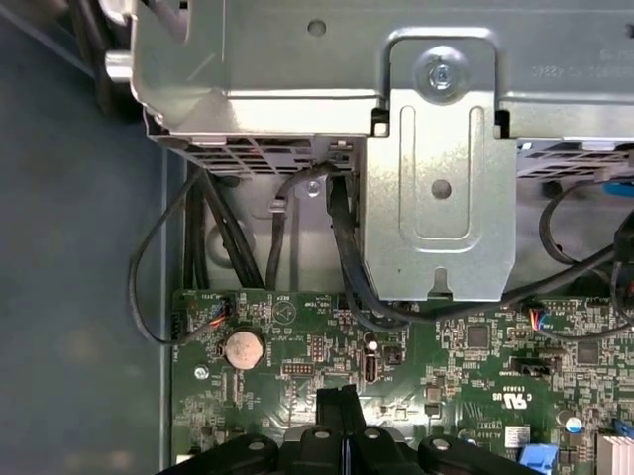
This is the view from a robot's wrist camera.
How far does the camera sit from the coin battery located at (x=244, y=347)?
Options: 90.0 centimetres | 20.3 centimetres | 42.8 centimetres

20.3 centimetres

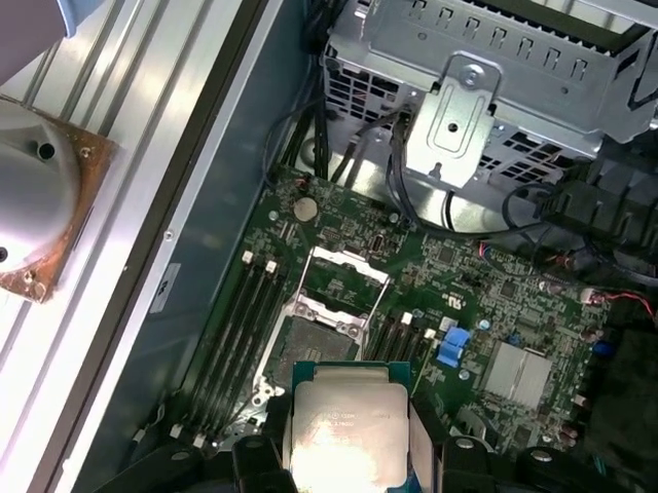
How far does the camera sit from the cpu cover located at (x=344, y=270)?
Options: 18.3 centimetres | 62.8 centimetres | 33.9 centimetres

33.9 centimetres

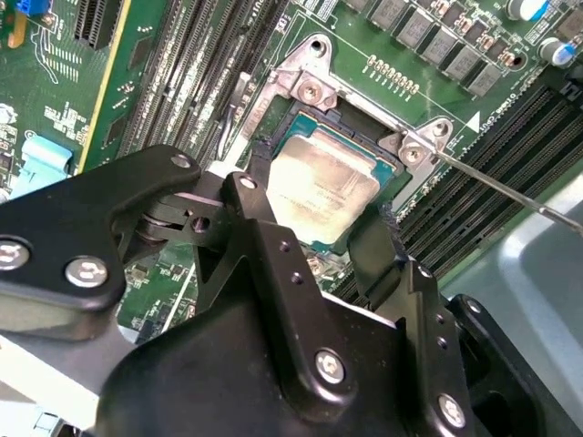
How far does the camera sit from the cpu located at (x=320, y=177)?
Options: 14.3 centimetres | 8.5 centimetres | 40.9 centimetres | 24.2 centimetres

14.3 centimetres

